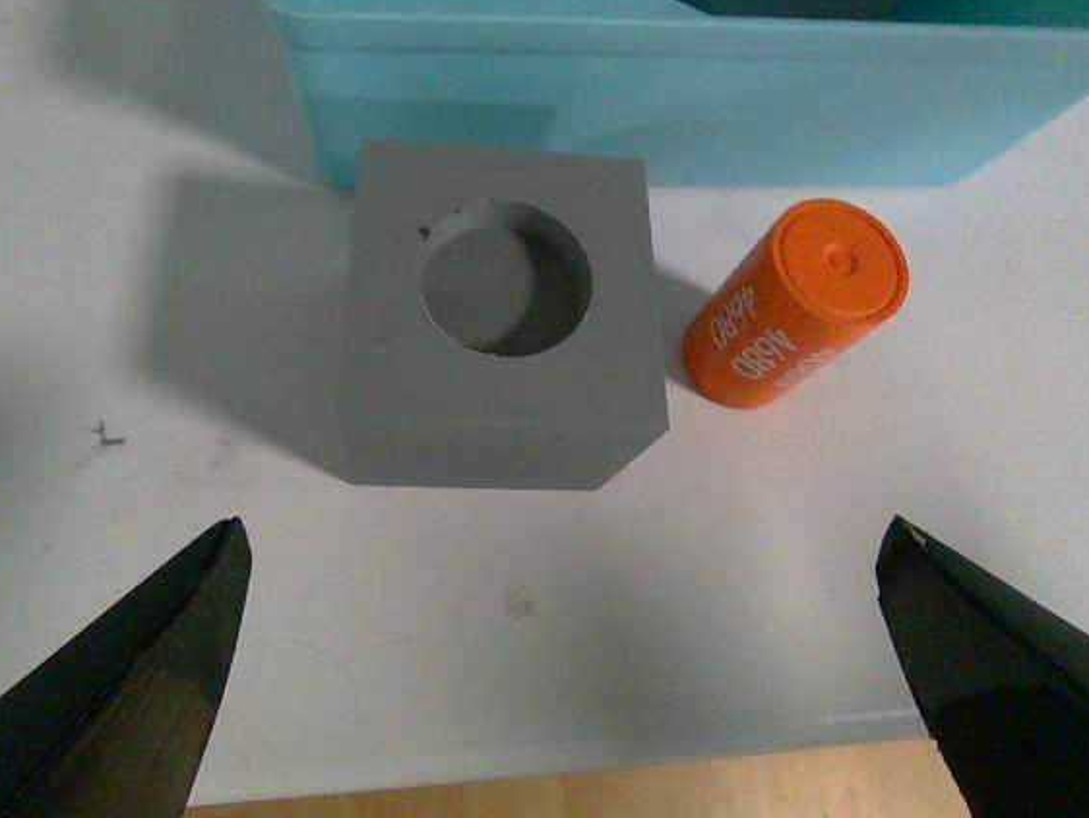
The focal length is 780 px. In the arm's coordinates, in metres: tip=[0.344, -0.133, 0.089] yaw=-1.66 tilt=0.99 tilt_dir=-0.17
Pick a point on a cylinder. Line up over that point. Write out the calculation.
Cylinder: at (793, 305)
Spot straight below the gripper: (428, 659)
Error right in the picture ≈ 0.098 m
Error up in the picture ≈ 0.094 m
Picture right, in the arm's axes = (cos(yaw), sin(yaw)) = (cos(-1.66), sin(-1.66)) = (-0.089, -0.996)
Picture up, in the arm's axes = (-sin(yaw), cos(yaw)) = (0.996, -0.089)
Move = error right * picture right + error up * picture up = 0.098 * (-0.089, -0.996) + 0.094 * (0.996, -0.089) = (0.085, -0.106) m
Goal = tip + move = (0.344, -0.133) + (0.085, -0.106) = (0.429, -0.239) m
Distance to move = sqrt(0.085^2 + (-0.106)^2) = 0.136 m
Lined up before moving (within 0.02 m)? 0.136 >= 0.02, so no
